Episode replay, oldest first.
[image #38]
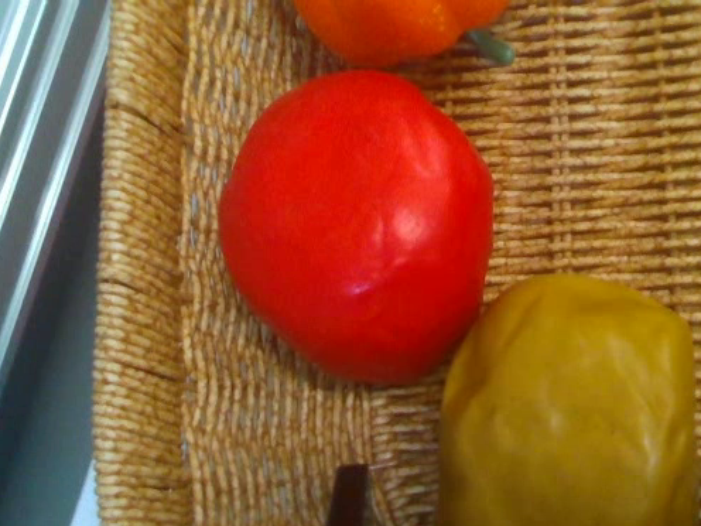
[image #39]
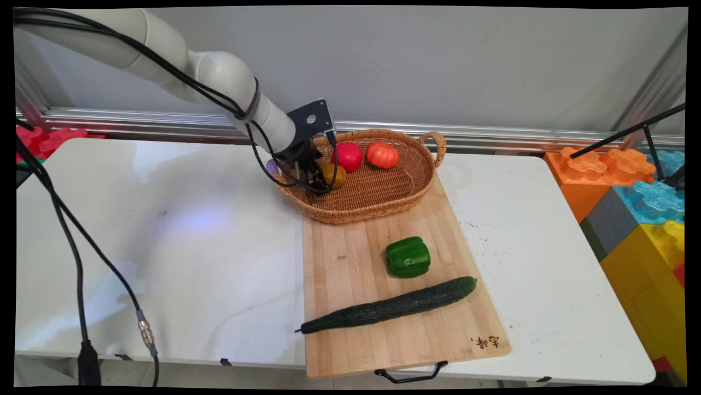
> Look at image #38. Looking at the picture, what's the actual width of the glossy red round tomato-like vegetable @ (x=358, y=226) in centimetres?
7.4 centimetres
